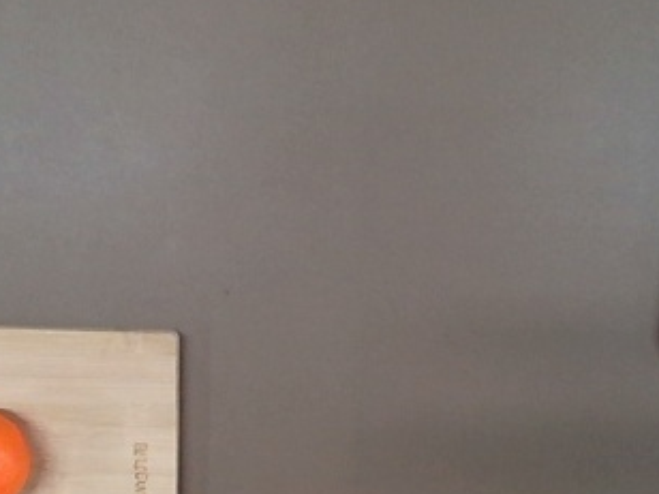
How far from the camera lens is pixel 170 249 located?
2.037 feet

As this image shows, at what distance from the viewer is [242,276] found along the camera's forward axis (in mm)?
624

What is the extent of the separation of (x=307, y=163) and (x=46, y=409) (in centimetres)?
26.9

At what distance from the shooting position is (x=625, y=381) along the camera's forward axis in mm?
636

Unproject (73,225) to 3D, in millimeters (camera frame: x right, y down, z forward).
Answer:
(-193, -16, 618)

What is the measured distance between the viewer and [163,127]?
619mm

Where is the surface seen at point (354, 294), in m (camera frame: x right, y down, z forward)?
(0.018, 0.036, 0.627)

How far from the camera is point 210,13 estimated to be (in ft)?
2.032

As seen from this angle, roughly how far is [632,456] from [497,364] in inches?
5.05

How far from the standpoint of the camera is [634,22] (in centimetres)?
63.2

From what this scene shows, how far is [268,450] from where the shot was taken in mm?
627

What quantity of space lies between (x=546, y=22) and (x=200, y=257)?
0.307 m

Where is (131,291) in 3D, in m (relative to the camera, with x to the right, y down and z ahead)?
(-0.150, 0.034, 0.620)

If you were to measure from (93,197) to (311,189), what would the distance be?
0.163 meters

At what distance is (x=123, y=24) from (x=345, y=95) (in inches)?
6.73

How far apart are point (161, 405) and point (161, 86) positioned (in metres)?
0.236

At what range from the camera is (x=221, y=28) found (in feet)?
2.034

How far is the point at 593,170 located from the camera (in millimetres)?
633
